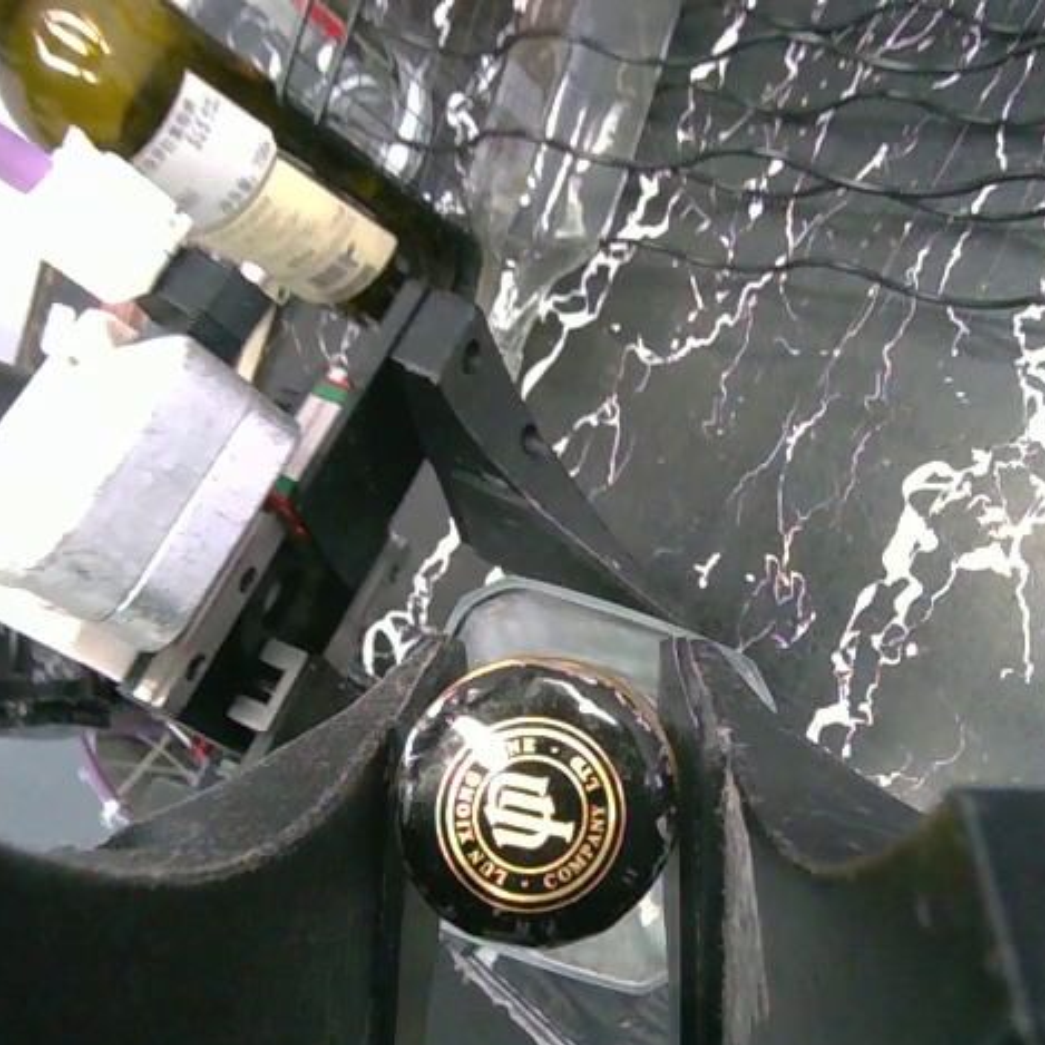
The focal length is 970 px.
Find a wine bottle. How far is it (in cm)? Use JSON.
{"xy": [112, 67], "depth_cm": 33.4}
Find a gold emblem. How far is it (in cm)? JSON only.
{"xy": [533, 814], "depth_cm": 9.9}
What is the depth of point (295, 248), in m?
0.42
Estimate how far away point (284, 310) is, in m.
0.55
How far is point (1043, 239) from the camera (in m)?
0.38
